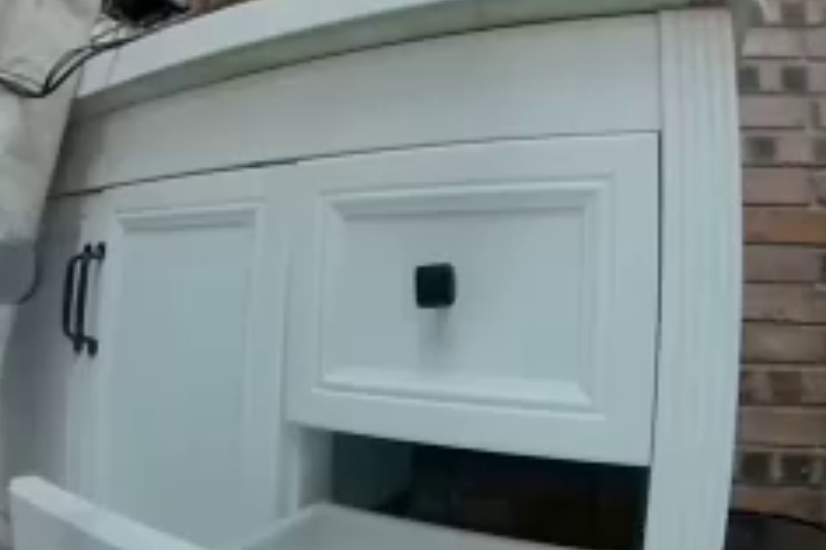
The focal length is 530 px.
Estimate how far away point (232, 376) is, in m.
0.443
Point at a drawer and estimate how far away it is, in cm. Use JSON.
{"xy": [477, 296], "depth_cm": 36.7}
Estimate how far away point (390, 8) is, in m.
0.360
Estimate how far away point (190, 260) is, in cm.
46.9
